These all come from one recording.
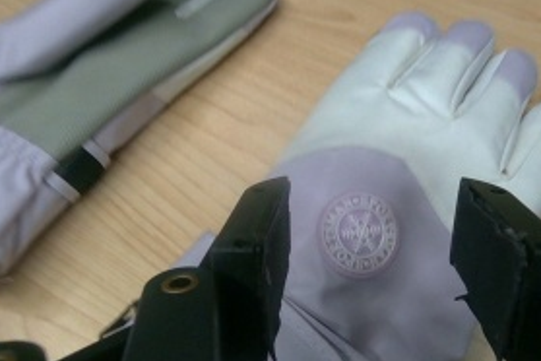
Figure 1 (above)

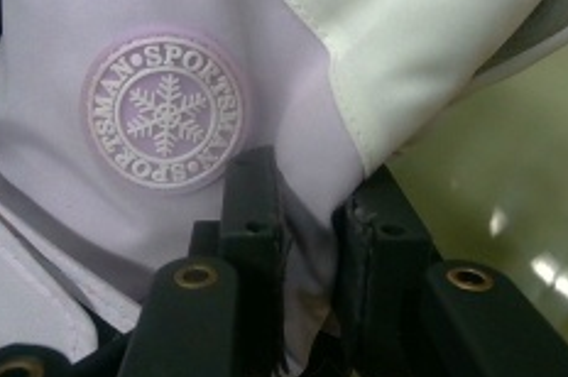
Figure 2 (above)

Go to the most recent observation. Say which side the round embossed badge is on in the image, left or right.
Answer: Left
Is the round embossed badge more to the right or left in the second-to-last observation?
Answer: Right
